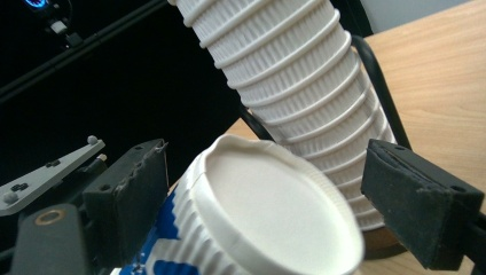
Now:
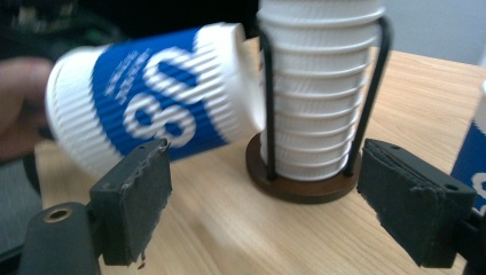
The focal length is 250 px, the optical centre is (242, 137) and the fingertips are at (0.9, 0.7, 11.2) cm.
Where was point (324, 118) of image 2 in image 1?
[348, 142]
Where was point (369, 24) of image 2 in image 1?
[333, 31]
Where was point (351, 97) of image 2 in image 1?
[365, 105]
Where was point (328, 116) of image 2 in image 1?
[351, 138]
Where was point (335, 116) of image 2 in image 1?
[358, 134]
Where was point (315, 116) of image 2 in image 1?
[336, 148]
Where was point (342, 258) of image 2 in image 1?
out of view
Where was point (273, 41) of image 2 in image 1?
[242, 104]
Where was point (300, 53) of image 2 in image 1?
[278, 100]
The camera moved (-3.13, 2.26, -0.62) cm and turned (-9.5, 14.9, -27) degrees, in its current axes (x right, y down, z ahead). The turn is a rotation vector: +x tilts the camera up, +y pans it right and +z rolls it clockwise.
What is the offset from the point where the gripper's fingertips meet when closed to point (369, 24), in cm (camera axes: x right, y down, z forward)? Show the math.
Match in image 1: (333, 31)
Lens distortion: small
Without the rotation = (333, 31) rotated by (9.5, -14.9, 27) degrees = (316, 30)
Disparity in x = 316 - 369 = -53 px
Pixels from centre = 316 - 242 = 74 px
Depth = (focal length · move right - pixels from centre · move ahead) / disparity = (250 · (-3.13) - 74 · (-0.62)) / (-53) = (-782.5 - (-45.88)) / (-53) = -736.62 / (-53) = 13.9 cm
Right of the camera = (x - centre x) · depth / focal length = (369 - 242) · 13.9 / 250 = 7.1 cm
Down from the camera = (y - centre y) · depth / focal length = (24 - 137) · 13.9 / 250 = -6.3 cm
Offset = (right, down, depth) - fingertips = (7.1, -6.3, 13.9) - (0.9, 0.7, 11.2) = (6.2, -7.0, 2.7) cm
If I closed now, would that point be between the fingertips? no
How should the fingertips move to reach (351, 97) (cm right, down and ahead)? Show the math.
Match in image 1: (365, 105)
Lens distortion: small
Without the rotation = (365, 105) rotated by (9.5, -14.9, 27) degrees = (305, 109)
Disparity in x = 305 - 351 = -46 px
Pixels from centre = 305 - 242 = 63 px
Depth = (focal length · move right - pixels from centre · move ahead) / disparity = (250 · (-3.13) - 63 · (-0.62)) / (-46) = (-782.5 - (-39.06)) / (-46) = -743.44 / (-46) = 16.2 cm
Right of the camera = (x - centre x) · depth / focal length = (351 - 242) · 16.2 / 250 = 7.1 cm
Down from the camera = (y - centre y) · depth / focal length = (97 - 137) · 16.2 / 250 = -2.6 cm
Offset = (right, down, depth) - fingertips = (7.1, -2.6, 16.2) - (0.9, 0.7, 11.2) = (6.2, -3.3, 5.0) cm
If I closed now, would that point be between the fingertips? no
